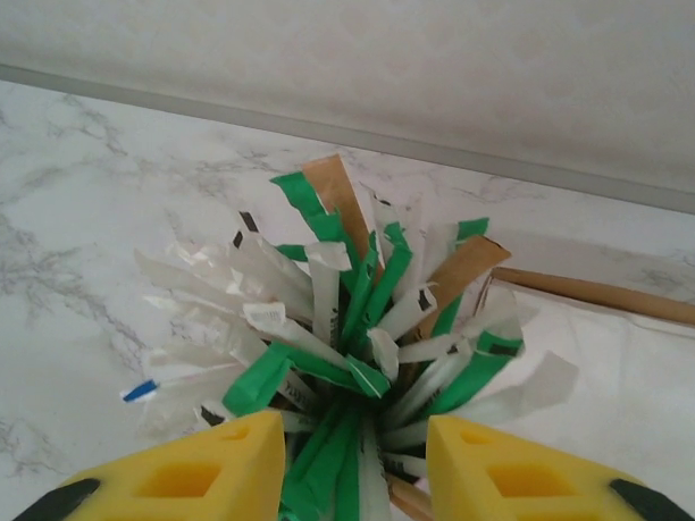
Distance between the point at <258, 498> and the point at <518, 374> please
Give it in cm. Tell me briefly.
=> Estimated: 26.7 cm.
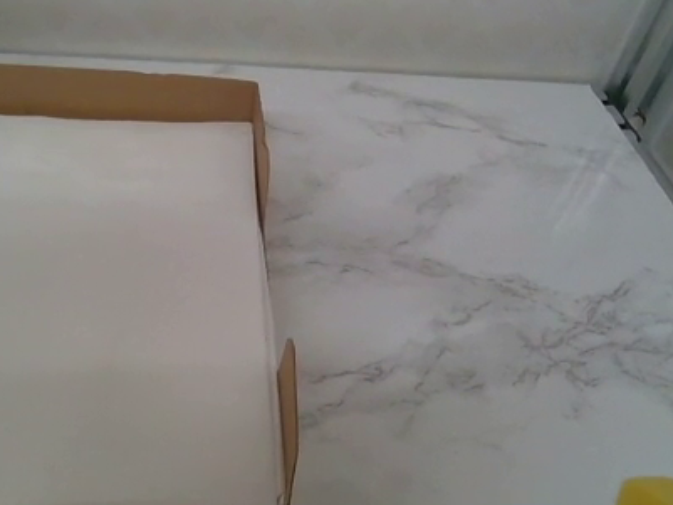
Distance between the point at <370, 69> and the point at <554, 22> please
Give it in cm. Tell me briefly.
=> Estimated: 12.9 cm.
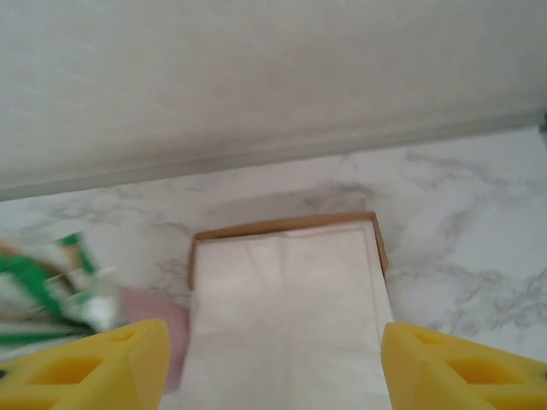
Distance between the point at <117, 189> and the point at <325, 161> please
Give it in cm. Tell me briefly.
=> Estimated: 30.7 cm.
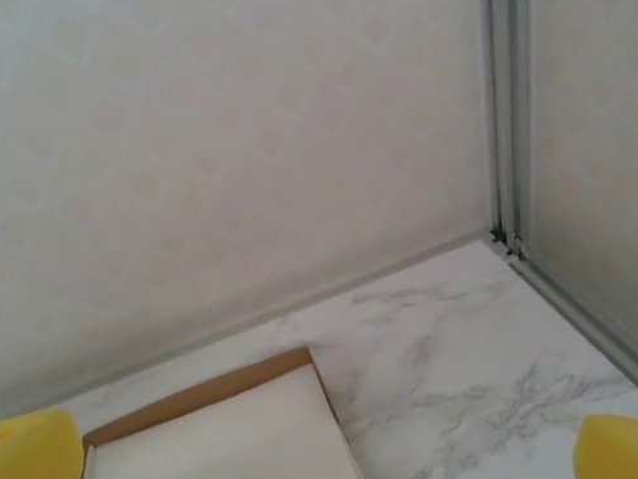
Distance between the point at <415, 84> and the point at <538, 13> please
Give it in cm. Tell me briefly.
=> Estimated: 12.5 cm.
